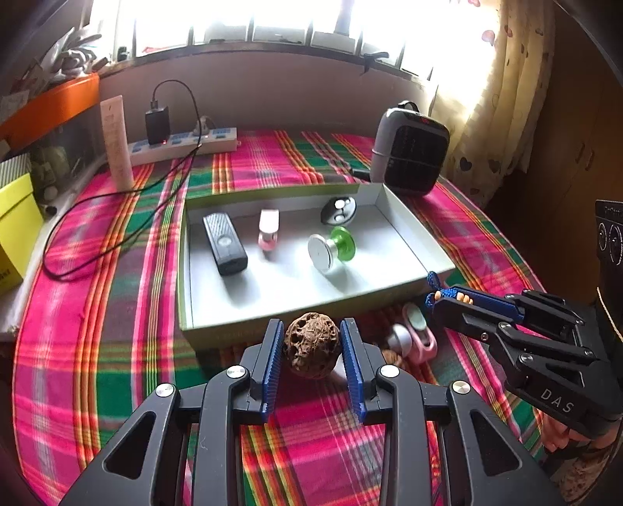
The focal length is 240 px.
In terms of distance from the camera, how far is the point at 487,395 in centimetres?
15.3

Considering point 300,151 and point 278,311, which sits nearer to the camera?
point 278,311

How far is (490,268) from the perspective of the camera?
0.897 feet

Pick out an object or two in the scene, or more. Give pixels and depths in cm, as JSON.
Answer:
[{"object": "shallow green-edged box", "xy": [249, 325], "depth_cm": 14.6}, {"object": "dark oval gadget", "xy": [339, 208], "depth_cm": 26.1}, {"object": "round table", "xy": [117, 331], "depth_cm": 14.5}, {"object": "pink holder", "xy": [421, 343], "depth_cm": 16.3}]

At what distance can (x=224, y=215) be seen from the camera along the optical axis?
22.0cm

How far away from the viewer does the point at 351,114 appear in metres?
0.555

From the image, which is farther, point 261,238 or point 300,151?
point 300,151

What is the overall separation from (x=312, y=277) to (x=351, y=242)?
0.154ft

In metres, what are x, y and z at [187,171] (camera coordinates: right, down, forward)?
(-0.192, -0.144, 0.316)

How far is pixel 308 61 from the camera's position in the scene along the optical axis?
419 mm

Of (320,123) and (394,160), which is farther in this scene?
(320,123)

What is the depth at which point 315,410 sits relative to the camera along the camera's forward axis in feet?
0.461

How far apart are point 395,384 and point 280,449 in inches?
4.07

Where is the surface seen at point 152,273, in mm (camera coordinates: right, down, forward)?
(-149, 9, 189)

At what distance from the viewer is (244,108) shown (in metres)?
0.462

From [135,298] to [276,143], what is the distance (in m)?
0.384

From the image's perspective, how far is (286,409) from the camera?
5.44 inches

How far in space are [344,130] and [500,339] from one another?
63.9cm
